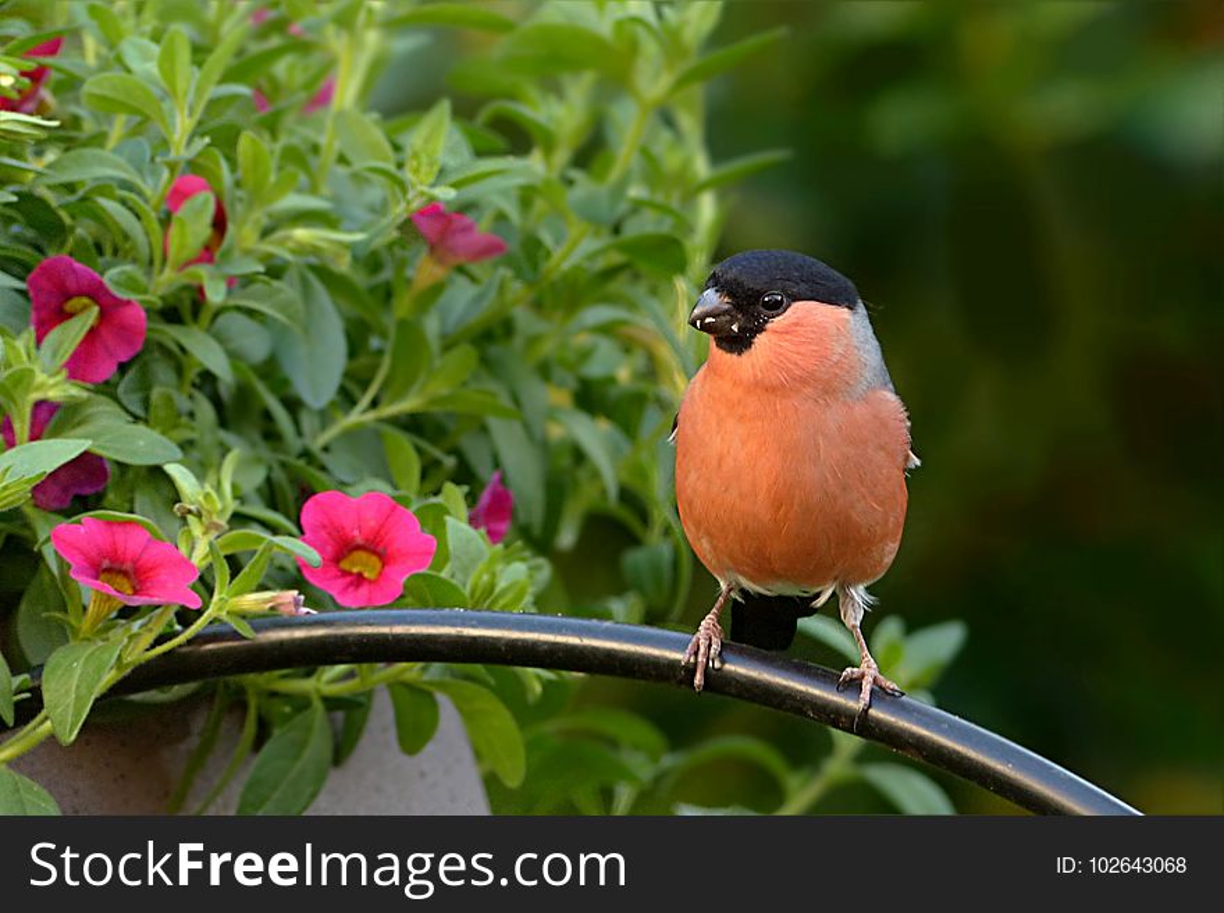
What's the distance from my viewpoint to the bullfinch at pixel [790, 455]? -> Looks like 0.735 metres.
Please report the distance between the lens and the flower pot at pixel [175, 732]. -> The camera is 0.704 metres from the flower pot at pixel [175, 732].
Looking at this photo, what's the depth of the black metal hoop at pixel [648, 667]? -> Depth: 0.647 metres.
